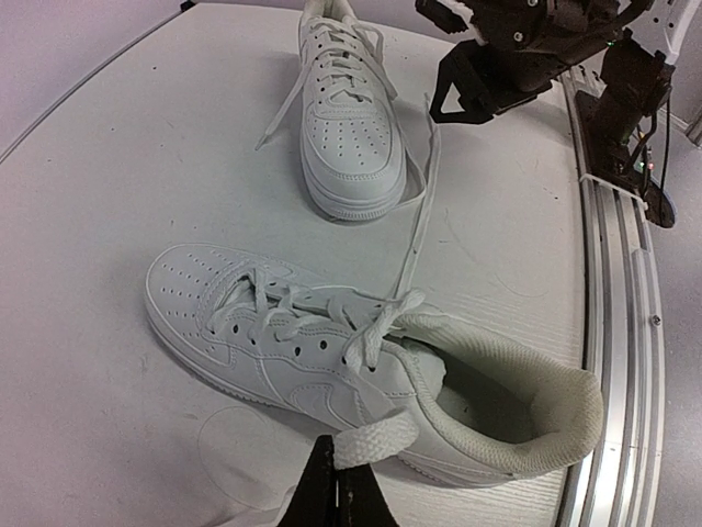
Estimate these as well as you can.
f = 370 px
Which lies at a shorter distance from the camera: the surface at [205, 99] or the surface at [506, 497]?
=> The surface at [506, 497]
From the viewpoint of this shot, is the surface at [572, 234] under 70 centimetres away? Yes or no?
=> Yes
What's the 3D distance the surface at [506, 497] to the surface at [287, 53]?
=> 56 centimetres
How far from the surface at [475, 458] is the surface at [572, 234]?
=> 28 centimetres
